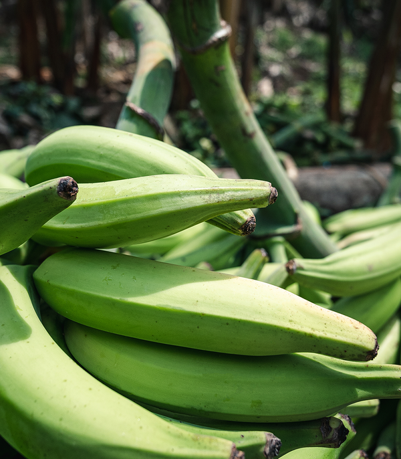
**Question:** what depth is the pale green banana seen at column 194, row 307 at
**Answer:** approximately 303 mm

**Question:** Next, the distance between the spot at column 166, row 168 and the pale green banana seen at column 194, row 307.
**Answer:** approximately 101 mm

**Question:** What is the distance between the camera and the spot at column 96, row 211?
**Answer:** approximately 317 mm

